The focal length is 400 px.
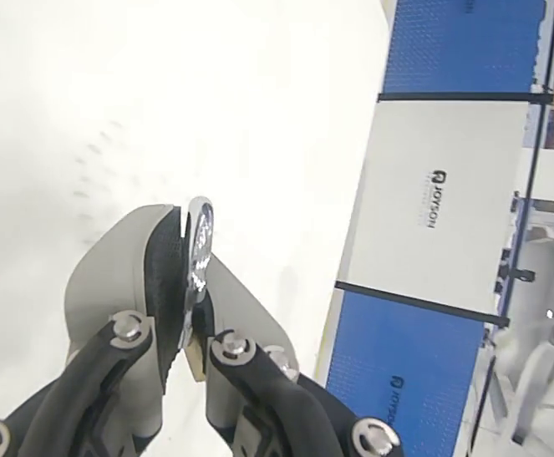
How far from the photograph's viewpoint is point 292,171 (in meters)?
0.40

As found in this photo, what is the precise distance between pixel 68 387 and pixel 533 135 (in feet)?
11.07

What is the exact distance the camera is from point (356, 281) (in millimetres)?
3379

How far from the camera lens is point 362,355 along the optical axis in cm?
329.5

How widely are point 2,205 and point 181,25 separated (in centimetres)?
13.5

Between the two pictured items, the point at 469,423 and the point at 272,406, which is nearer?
the point at 272,406

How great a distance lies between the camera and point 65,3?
0.14 m

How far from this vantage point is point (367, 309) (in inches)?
130.10

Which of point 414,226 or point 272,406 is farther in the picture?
point 414,226

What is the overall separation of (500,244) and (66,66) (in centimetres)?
322.5

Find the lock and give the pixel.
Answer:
(201, 230)

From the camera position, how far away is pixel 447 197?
310.4cm

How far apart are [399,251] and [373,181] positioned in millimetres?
579

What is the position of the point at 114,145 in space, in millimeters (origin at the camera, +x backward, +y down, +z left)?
(-180, -40, 76)

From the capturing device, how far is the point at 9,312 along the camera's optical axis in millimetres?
145

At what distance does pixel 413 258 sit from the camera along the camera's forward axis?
3.19 meters

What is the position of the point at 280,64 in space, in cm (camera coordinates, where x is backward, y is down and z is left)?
(-32.7, -12.9, -0.2)

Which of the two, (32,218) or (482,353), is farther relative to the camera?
(482,353)
